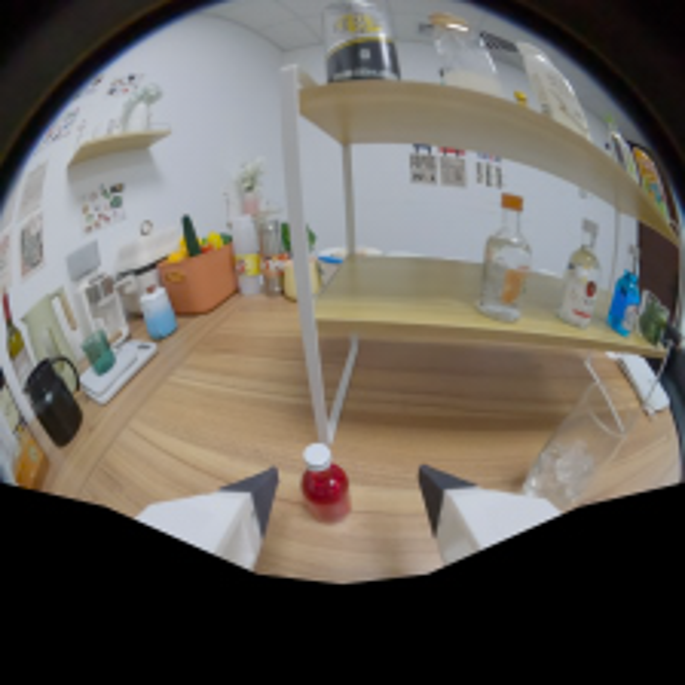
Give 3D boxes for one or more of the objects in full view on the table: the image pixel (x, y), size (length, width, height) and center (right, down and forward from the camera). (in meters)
- red liquid bottle: [325, 487], [0.034, 0.027, 0.097], [-0.013, 0.118, 0.182] m

